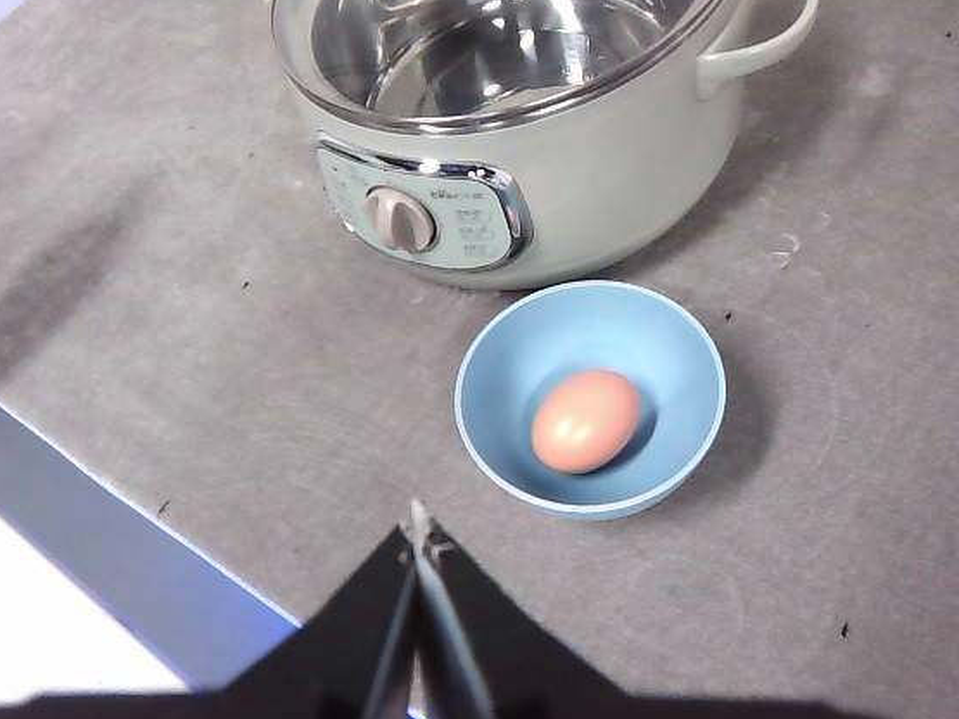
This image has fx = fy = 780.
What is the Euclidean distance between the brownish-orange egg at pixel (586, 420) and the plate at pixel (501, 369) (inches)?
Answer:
about 2.1 inches
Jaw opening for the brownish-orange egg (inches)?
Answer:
about 1.7 inches
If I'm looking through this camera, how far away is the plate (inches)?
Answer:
about 15.4 inches
